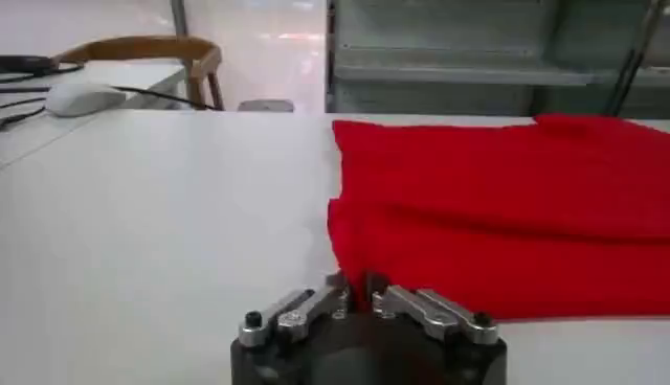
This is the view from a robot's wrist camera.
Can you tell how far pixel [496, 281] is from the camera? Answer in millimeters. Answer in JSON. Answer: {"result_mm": 222}
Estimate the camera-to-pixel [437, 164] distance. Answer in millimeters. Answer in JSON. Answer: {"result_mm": 376}
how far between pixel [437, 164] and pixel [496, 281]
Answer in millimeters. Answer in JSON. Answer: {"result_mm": 179}
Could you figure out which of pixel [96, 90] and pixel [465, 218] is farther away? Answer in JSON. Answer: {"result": "pixel [96, 90]"}
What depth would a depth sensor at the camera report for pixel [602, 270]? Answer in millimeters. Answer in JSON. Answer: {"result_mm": 237}
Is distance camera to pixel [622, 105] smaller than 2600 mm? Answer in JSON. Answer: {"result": true}
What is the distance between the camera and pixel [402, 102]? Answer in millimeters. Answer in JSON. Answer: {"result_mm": 1558}
